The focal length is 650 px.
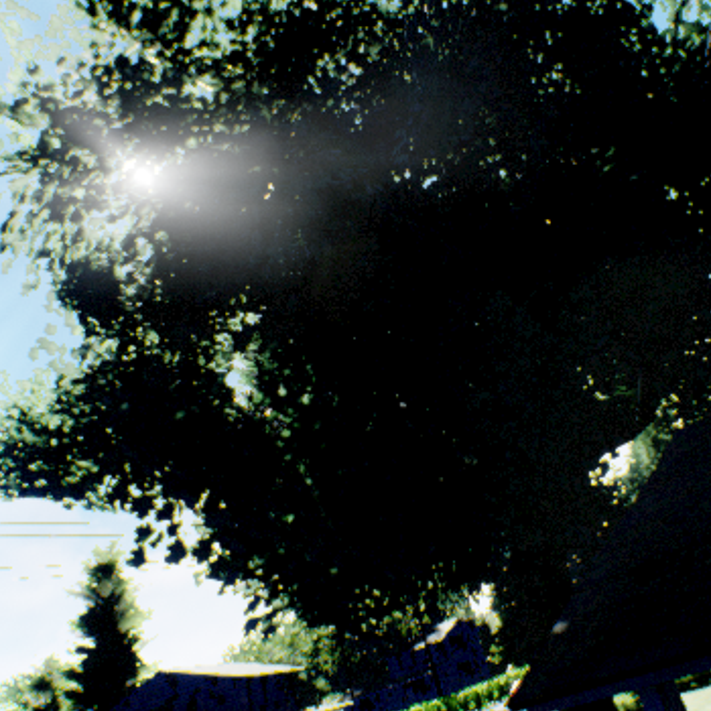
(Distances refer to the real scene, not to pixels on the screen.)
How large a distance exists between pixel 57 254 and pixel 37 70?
375 centimetres

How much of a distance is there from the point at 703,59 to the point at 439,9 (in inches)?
302

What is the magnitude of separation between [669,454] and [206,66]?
12983 mm

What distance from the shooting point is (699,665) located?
3.56 metres

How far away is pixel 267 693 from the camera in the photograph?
170 feet

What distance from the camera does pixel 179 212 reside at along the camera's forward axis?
41.4 ft

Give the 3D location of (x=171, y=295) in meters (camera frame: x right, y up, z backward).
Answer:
(-3.63, 1.30, -13.37)

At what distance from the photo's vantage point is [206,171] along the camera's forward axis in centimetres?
1256

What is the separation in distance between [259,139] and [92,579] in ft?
236

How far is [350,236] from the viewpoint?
49.4 feet

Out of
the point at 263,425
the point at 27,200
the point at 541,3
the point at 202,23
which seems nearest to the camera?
the point at 263,425

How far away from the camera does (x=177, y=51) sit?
41.5ft

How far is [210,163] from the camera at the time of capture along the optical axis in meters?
12.5

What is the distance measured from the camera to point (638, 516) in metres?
6.36

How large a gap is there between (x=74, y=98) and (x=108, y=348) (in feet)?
20.7

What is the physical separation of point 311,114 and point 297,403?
6.10 metres

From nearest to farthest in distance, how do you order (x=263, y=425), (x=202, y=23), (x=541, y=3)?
(x=263, y=425) → (x=202, y=23) → (x=541, y=3)

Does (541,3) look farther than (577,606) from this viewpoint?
Yes

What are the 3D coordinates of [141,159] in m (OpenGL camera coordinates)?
(-5.37, 5.10, -16.74)

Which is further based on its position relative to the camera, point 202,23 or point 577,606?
point 202,23

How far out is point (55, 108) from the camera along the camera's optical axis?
12.3m

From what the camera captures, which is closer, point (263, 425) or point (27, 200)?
point (263, 425)

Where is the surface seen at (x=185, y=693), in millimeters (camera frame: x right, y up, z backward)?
(-11625, -23384, -48903)
